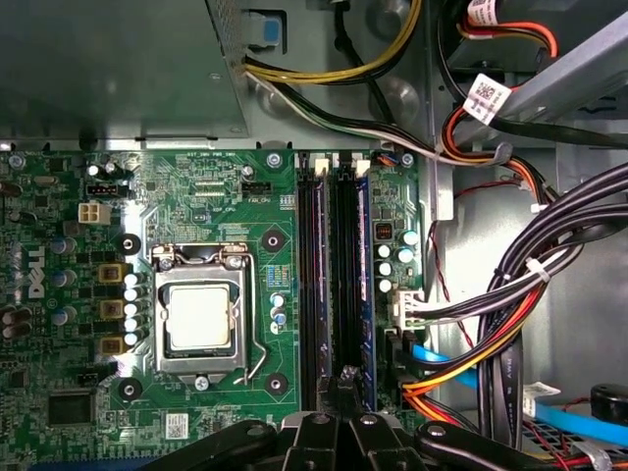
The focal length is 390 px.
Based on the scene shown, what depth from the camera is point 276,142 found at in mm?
220

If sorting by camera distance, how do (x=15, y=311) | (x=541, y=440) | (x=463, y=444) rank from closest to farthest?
(x=463, y=444) < (x=541, y=440) < (x=15, y=311)

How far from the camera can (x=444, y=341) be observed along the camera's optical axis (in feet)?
0.73

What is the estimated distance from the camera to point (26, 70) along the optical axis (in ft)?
0.44

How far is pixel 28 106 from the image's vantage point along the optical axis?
16.6 centimetres

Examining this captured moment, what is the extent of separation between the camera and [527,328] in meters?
0.24

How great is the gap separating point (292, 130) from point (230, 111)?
51 millimetres

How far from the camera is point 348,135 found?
22.1cm

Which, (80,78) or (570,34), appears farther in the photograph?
(570,34)

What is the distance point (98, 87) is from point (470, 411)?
24.7 centimetres

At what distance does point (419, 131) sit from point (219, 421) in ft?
0.64

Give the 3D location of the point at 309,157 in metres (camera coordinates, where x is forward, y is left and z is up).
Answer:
(0.206, 0.002, 0.044)

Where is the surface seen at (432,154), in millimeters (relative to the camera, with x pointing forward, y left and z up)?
(205, -63, 45)

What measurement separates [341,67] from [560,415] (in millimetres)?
213

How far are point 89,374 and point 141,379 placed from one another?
0.086 feet

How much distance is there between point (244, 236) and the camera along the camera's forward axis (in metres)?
0.21

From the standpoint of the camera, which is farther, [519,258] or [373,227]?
[373,227]

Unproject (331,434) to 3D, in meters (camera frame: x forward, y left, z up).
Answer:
(0.103, -0.005, -0.052)

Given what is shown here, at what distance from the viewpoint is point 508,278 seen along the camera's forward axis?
0.559 ft

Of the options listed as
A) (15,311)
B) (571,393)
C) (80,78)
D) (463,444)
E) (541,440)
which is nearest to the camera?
(463,444)

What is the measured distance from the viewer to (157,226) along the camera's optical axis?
20.5cm

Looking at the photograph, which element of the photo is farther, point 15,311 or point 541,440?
point 15,311

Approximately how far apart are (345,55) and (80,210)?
0.17 m
